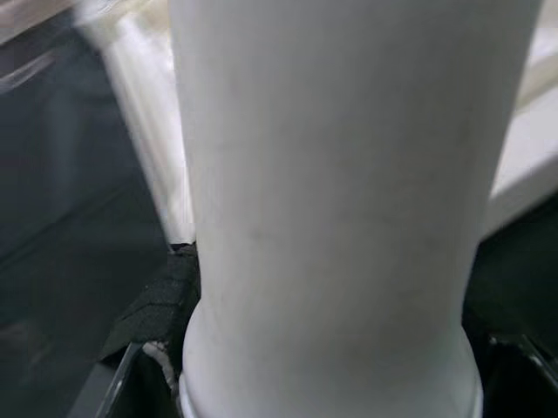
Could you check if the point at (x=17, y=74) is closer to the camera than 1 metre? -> Yes.
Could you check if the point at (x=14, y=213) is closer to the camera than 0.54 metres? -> Yes.
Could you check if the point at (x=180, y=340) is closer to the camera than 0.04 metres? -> No.
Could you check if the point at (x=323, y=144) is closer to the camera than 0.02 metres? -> No.
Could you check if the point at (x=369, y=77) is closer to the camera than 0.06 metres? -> Yes.
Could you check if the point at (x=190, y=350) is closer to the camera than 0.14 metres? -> Yes.
